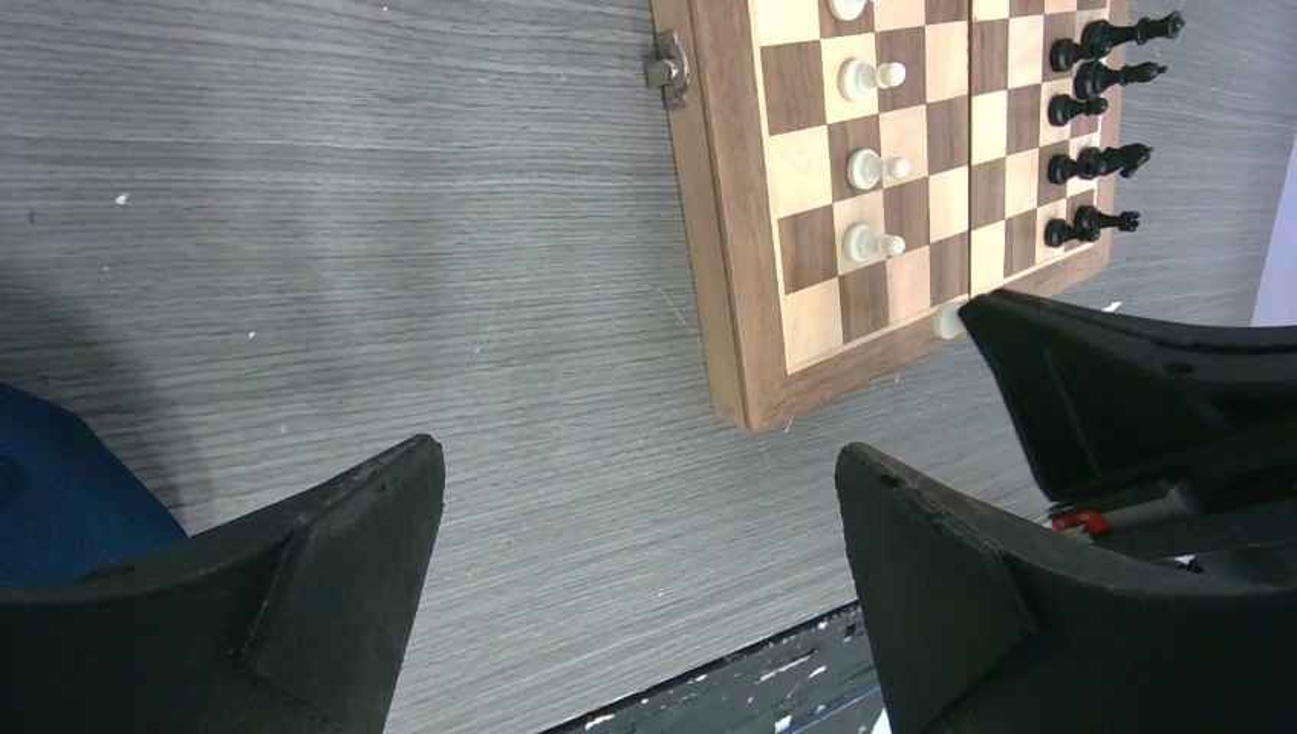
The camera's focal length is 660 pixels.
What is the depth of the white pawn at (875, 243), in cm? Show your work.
True span ≈ 2.5 cm
Edge pixels: (843, 243), (906, 243)
Apparent span = 906 - 843 = 63 px
Distance from the camera = focal length * true span / apparent span = 660 * 2.5 / 63 = 26.2 cm
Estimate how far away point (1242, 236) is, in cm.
56.2
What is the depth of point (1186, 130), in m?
0.469
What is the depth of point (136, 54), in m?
0.166
